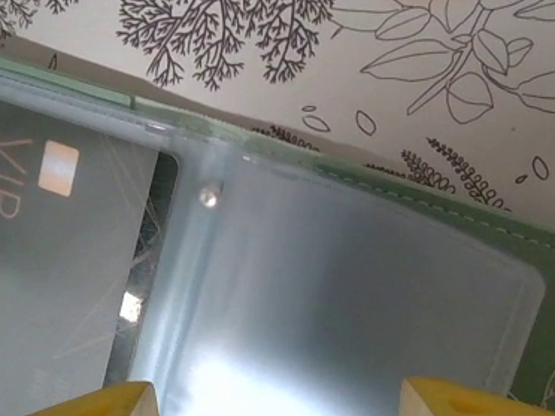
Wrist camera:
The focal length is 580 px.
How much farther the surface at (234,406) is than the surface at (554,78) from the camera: 24 millimeters.
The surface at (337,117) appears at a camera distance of 120 millimeters.
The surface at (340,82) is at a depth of 119 millimeters.
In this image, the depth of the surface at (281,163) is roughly 125 millimeters.
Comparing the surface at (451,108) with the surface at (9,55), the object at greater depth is the surface at (9,55).
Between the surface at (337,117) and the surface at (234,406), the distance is 68 millimeters.
